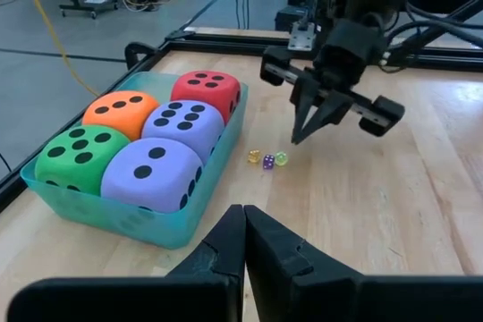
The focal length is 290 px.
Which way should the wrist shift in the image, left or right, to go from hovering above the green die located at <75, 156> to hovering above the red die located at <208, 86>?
right
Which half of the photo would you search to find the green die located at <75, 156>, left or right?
left
